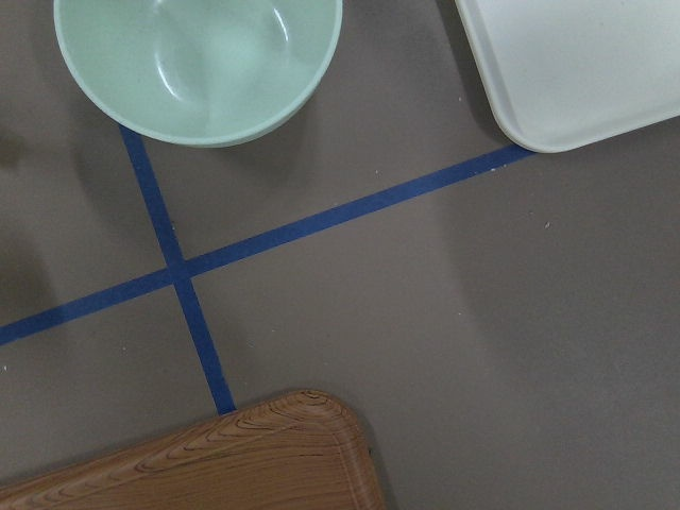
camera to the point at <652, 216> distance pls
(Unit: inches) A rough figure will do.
11
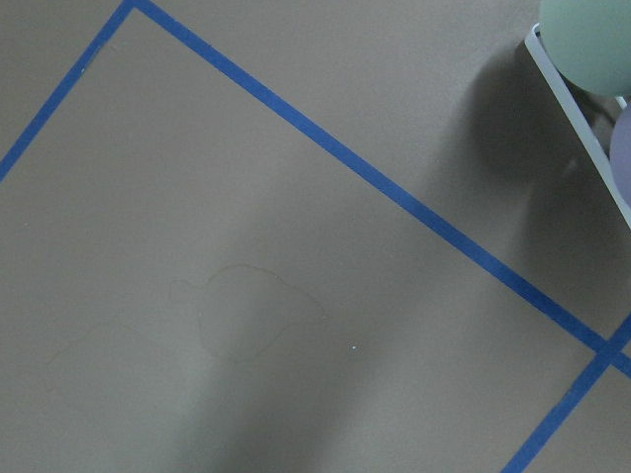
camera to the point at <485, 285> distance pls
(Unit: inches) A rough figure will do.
12
